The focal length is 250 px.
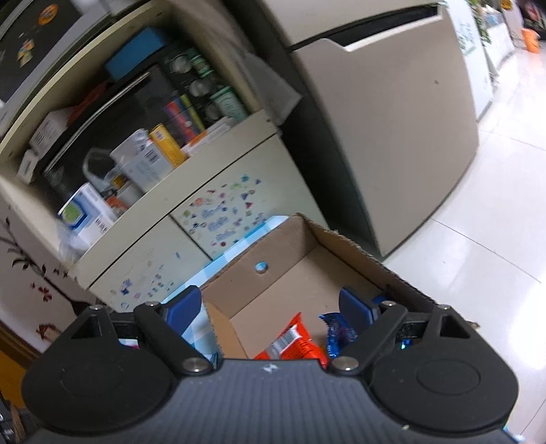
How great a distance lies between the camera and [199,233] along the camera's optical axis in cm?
50.0

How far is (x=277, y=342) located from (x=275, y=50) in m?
0.475

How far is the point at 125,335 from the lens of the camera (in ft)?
0.263

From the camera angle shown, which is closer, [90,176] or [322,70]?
[322,70]

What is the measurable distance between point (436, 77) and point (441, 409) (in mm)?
687

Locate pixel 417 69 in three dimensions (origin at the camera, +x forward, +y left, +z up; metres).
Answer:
(0.409, -0.328, 0.357)

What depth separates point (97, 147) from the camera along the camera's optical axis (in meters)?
0.446

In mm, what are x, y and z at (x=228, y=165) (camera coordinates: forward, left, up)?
(471, 80, 124)

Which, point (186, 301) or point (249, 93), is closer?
point (186, 301)

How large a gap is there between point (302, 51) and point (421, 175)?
1.366 feet

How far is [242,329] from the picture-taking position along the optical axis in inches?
13.81

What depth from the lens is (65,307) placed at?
0.876 metres

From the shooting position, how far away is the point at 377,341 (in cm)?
6.5

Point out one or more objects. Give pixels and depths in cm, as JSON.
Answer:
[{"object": "blue packet", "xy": [333, 328], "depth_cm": 24.3}, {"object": "orange packet", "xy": [290, 342], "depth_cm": 22.8}, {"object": "cardboard box", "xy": [293, 260], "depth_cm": 38.5}]

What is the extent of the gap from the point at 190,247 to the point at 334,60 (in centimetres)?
44.9

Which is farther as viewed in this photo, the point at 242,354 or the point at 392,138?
the point at 392,138

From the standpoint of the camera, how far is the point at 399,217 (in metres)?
0.572

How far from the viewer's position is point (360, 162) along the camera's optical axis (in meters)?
0.458
